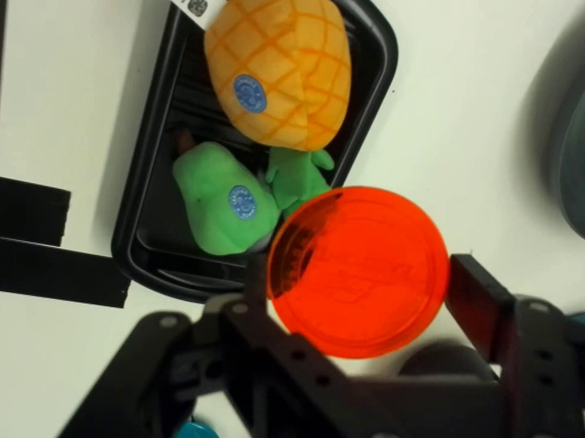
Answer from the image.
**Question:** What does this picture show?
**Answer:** A dark robotic gripper holds a bright red-orange round object next to a black tray of soft toy fruit on a white surface.

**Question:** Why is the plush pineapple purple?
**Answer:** The plush pineapple isn't purple; its body is orange-yellow with a criss-cross pattern.

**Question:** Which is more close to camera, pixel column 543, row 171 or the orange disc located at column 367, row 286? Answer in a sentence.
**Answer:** The nearer to the camera, of pixel column 543, row 171 and the orange disc located at column 367, row 286, is the orange disc located at column 367, row 286.

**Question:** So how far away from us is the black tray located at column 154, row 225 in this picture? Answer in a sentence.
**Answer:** Measured from the camera, the black tray located at column 154, row 225 is 347 millimetres away.

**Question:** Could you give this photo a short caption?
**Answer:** Gripper with translucent disc beside plush fruit

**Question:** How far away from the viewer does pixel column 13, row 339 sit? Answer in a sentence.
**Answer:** Pixel column 13, row 339 lies at roughly 368 millimetres from the camera.

